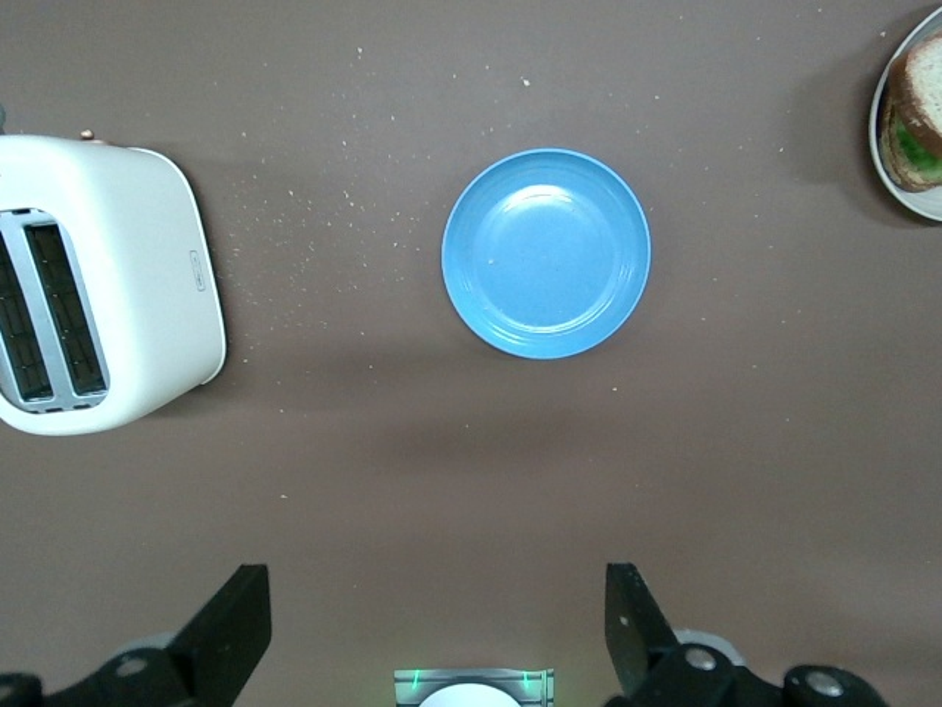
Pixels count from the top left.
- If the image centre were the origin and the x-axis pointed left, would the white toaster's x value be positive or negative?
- positive
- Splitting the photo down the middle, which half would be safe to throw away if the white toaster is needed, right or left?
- right
